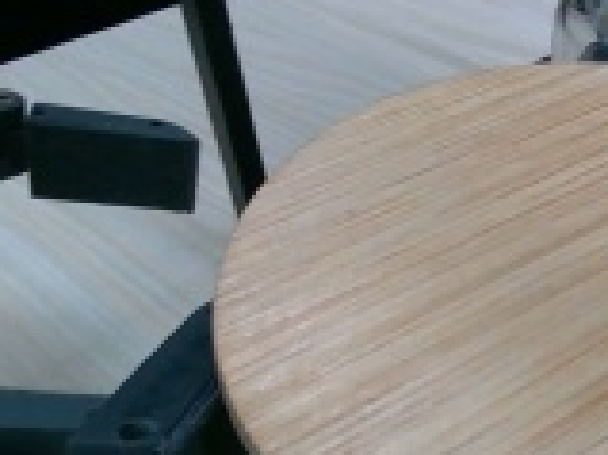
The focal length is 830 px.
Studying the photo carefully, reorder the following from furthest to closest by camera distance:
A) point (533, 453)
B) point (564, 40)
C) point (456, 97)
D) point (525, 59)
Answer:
point (525, 59), point (564, 40), point (456, 97), point (533, 453)

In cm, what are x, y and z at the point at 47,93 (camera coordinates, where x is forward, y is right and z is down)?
(42.1, -11.3, -6.1)

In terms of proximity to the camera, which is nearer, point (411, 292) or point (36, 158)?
point (411, 292)

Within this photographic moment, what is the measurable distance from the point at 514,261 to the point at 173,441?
3.1 centimetres

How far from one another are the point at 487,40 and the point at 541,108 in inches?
14.52

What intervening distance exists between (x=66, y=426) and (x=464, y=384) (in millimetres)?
102

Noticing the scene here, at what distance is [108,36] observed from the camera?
18.33 inches

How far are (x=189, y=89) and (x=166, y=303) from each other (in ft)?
0.497

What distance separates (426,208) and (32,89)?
0.388m

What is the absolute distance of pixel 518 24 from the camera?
0.435m

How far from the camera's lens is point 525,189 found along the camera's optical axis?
6.5 cm

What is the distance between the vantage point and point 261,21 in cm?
46.6

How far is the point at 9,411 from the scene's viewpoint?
14.3 cm

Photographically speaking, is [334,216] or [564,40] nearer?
[334,216]

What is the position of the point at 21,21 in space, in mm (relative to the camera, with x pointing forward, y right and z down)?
(940, -277, -208)

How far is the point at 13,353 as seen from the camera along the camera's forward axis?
0.922 feet

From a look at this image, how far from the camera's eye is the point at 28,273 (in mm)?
313

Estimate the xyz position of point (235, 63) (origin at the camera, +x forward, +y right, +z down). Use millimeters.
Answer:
(264, -19, -49)

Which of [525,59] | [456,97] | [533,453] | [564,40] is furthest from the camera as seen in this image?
[525,59]

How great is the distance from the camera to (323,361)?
0.184ft

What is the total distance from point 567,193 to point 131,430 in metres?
0.040

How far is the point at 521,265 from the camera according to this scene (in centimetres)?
5.9
